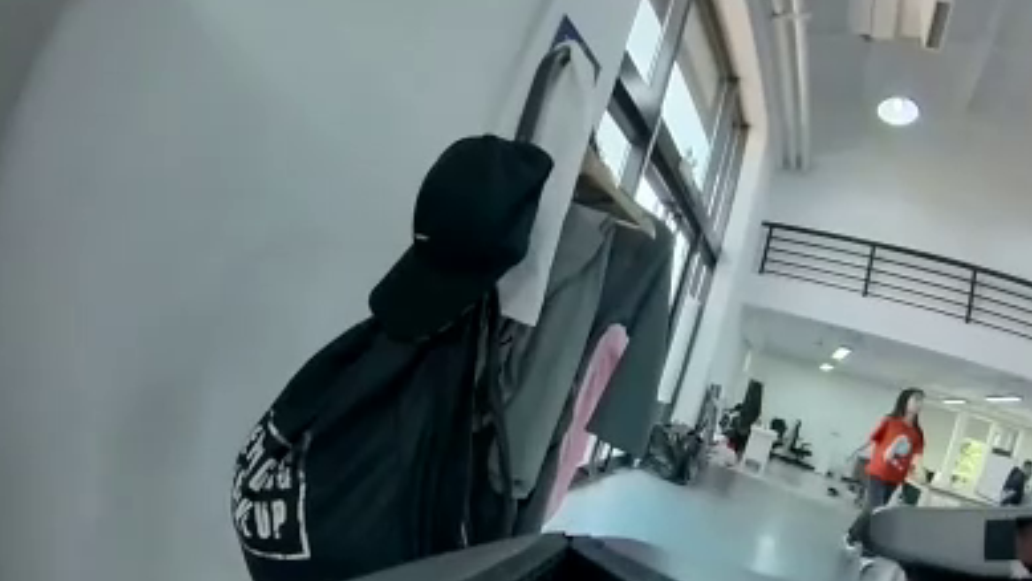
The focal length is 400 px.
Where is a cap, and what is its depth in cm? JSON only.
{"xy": [476, 202], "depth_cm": 38.1}
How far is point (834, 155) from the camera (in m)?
4.947
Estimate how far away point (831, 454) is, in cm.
554.4
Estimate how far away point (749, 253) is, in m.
5.035
